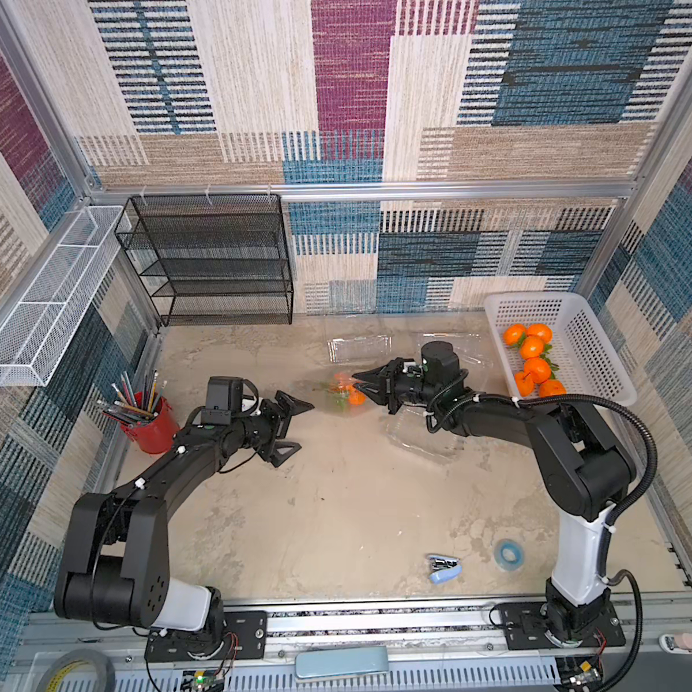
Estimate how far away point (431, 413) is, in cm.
77.7
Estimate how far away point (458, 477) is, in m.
0.93
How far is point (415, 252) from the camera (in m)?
1.12
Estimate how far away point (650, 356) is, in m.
0.96
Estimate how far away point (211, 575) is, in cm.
81.0
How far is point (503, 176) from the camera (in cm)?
96.1
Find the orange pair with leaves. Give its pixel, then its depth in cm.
(515, 334), 110.9 cm
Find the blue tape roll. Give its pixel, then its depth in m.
(508, 555), 0.830 m
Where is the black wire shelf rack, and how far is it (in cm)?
(207, 260), 112.5 cm
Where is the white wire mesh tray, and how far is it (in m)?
(29, 348), 0.717 m
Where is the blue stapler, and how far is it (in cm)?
(444, 569), 79.9 cm
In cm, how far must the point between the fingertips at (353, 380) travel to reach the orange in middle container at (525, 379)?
41.8
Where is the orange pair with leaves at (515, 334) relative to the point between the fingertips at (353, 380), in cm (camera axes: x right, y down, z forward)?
41.3, -10.8, 19.2
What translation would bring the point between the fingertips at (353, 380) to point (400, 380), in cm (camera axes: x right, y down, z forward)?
9.0, -0.3, -6.6
